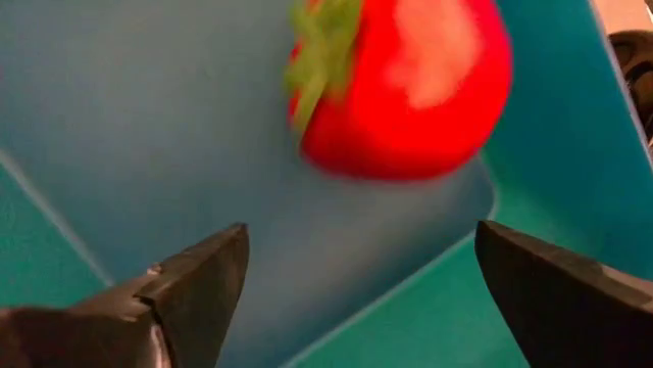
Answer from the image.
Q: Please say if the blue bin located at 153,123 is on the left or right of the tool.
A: left
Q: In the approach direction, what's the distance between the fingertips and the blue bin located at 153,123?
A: approx. 36mm
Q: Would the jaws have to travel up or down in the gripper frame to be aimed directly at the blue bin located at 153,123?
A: up
